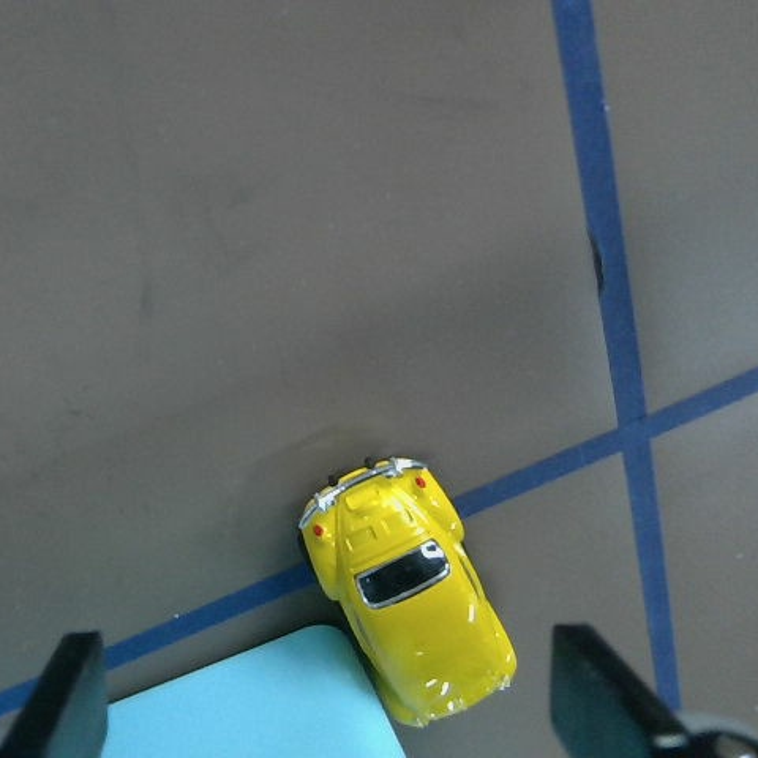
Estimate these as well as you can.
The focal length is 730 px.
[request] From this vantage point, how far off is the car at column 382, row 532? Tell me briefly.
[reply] That's 20.8 centimetres.
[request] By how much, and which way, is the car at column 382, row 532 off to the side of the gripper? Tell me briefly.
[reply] About 2.0 centimetres right, I think.
